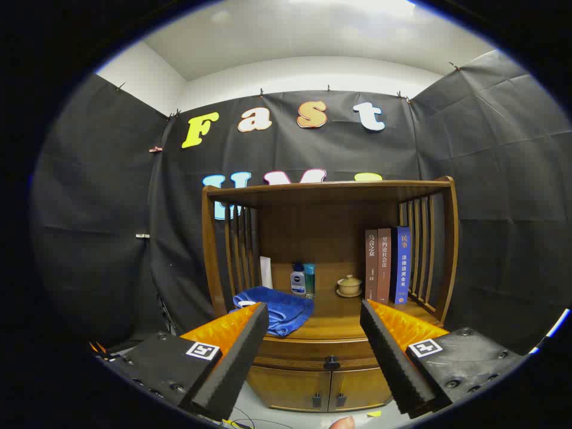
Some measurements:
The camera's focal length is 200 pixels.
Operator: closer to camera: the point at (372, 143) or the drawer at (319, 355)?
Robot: The drawer at (319, 355).
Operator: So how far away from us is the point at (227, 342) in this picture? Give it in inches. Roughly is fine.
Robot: 3 inches.
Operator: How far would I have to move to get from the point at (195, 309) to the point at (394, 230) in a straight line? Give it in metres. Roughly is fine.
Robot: 1.37 metres.
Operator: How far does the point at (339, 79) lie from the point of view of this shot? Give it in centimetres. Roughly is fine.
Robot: 121 centimetres.
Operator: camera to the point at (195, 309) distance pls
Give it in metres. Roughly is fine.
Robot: 1.13 metres.
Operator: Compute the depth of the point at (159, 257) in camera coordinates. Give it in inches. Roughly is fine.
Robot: 45 inches.
